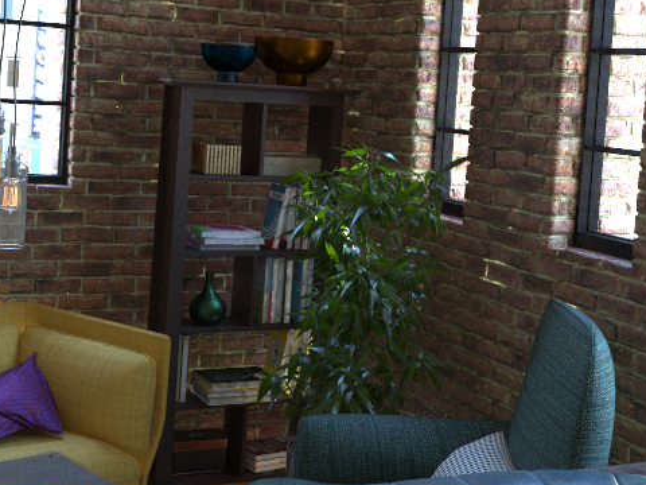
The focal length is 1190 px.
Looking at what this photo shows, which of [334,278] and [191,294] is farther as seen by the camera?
[191,294]

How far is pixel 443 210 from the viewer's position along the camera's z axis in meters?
4.55

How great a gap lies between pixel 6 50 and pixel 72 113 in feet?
1.16

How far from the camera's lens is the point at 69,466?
3613 millimetres

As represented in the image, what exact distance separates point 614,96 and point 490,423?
1.09 meters

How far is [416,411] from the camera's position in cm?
455

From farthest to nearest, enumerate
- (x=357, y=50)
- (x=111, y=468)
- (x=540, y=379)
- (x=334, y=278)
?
(x=357, y=50) > (x=111, y=468) > (x=334, y=278) > (x=540, y=379)

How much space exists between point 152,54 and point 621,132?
6.61ft

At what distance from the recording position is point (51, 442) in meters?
4.20

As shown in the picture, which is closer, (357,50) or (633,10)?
(633,10)

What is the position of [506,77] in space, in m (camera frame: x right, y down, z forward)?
(0.62, -0.56, 3.97)

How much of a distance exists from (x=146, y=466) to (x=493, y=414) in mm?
1238

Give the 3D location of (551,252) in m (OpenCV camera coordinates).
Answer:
(0.72, 0.03, 3.75)

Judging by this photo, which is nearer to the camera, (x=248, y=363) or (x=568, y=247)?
(x=568, y=247)

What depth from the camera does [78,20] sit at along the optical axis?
4653mm

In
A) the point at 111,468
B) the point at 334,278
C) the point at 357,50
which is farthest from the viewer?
the point at 357,50

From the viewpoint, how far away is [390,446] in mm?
3650

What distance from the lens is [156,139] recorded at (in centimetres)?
484

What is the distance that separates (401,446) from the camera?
3.65m

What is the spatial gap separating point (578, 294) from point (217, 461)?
187 centimetres

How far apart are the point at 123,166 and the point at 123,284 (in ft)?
1.58

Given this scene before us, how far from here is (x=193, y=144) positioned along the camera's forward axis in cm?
472

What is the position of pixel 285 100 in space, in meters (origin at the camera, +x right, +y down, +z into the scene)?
(-0.15, -0.56, 4.68)
